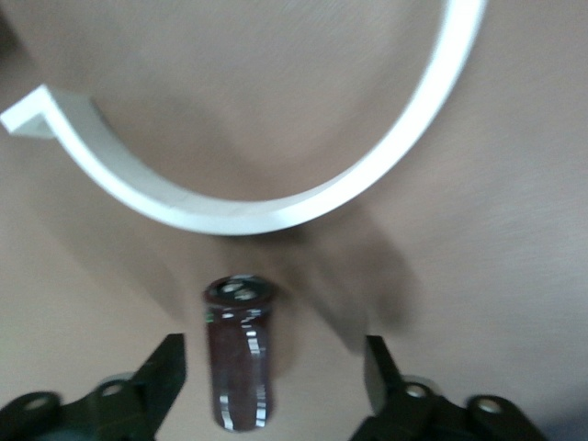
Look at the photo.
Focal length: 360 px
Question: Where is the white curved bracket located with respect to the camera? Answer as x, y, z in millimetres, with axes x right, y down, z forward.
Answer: [-88, -41, 135]

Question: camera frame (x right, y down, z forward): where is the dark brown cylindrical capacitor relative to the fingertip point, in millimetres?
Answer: [-13, -32, -22]

